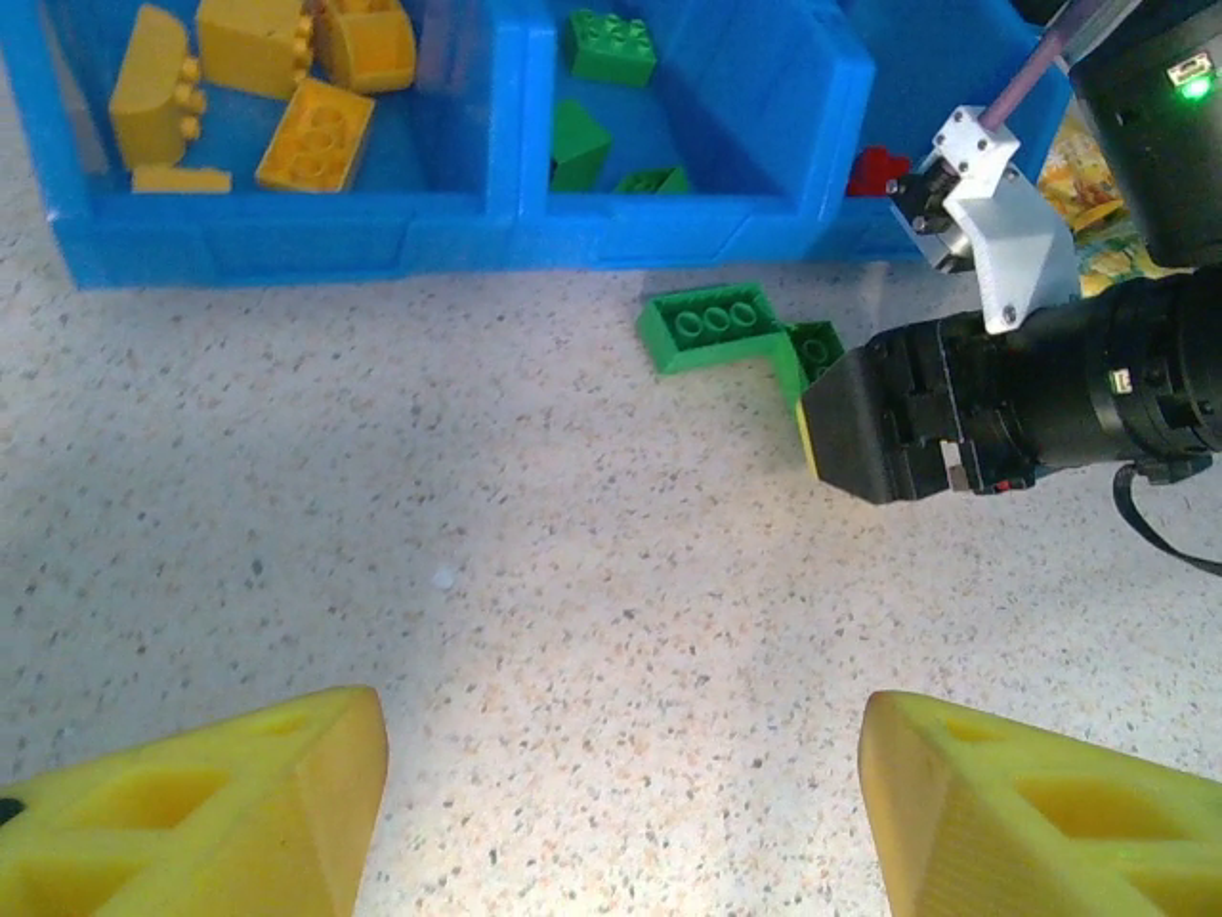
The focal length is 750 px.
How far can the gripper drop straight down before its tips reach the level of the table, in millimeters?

177 mm.

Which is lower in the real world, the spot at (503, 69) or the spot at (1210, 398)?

The spot at (503, 69).

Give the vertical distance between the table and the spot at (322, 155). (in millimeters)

25 mm.

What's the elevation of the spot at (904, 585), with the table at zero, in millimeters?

0 mm.

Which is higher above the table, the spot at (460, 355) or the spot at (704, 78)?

The spot at (704, 78).

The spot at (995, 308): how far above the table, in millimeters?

121 mm.

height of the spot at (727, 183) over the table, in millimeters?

26 mm.

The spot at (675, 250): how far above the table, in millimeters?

34 mm.

